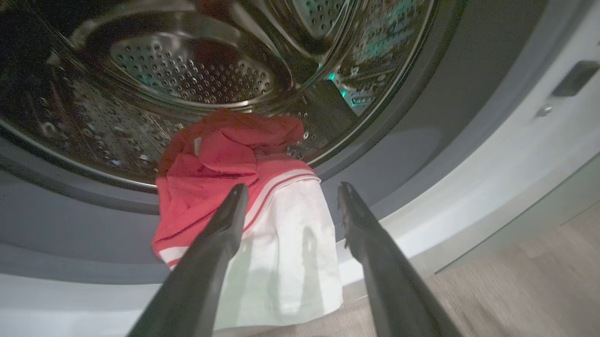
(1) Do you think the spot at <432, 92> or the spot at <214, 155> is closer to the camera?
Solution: It's the spot at <432, 92>.
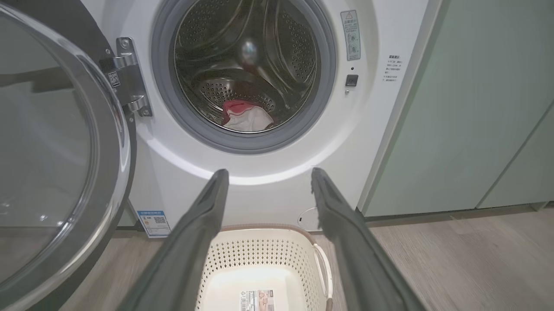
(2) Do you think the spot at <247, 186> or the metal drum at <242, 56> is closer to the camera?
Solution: It's the spot at <247, 186>.
